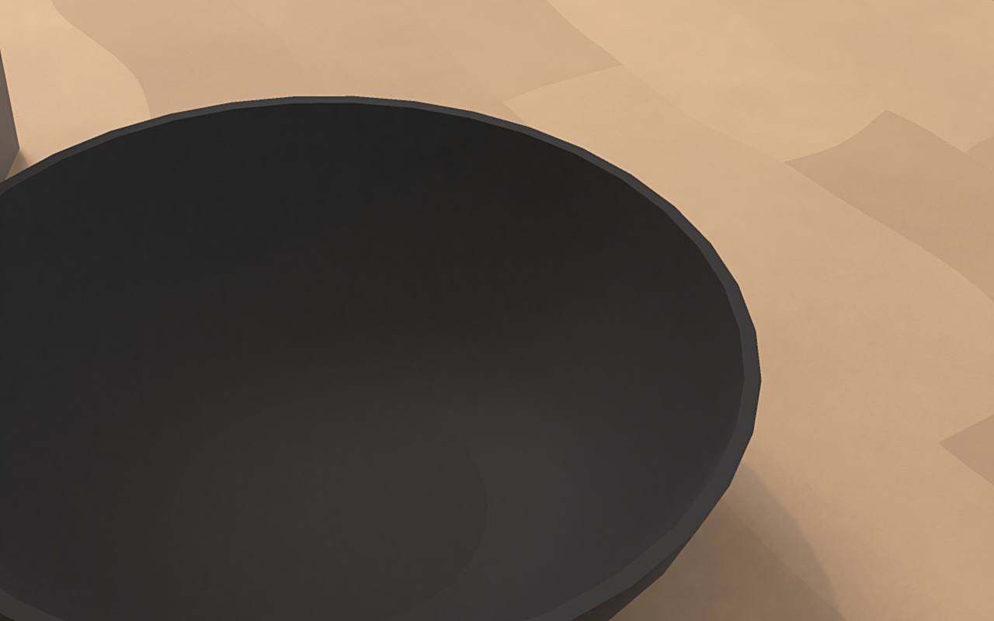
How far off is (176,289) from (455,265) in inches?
2.46

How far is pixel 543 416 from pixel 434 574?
4.6 cm

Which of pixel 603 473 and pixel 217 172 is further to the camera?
pixel 217 172

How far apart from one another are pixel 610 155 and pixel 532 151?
9.7 centimetres

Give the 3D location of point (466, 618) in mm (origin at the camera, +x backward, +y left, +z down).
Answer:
(-258, 6, 58)

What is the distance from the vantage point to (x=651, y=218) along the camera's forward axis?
285 mm

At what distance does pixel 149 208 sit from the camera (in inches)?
11.87

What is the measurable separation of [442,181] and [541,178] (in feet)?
0.080

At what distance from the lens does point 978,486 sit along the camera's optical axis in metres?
0.300

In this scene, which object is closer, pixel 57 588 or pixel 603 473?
pixel 57 588

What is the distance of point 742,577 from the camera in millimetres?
276

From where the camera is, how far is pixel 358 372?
0.310m

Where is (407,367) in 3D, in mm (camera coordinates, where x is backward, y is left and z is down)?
(-312, 20, 13)

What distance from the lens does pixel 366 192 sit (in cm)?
31.6

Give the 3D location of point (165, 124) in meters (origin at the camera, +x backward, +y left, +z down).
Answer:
(-0.299, 0.072, -0.040)

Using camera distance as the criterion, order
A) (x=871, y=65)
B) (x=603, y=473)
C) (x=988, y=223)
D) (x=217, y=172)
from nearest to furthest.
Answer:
(x=603, y=473), (x=217, y=172), (x=988, y=223), (x=871, y=65)

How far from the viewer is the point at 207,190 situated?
0.308 meters

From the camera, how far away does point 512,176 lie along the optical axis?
307 mm

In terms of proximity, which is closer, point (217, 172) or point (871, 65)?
point (217, 172)

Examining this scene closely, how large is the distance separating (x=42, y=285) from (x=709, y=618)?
15.1 cm

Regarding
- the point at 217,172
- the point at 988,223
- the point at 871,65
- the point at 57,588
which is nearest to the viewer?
the point at 57,588

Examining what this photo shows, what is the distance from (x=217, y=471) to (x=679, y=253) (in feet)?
0.347

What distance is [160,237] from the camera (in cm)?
30.4
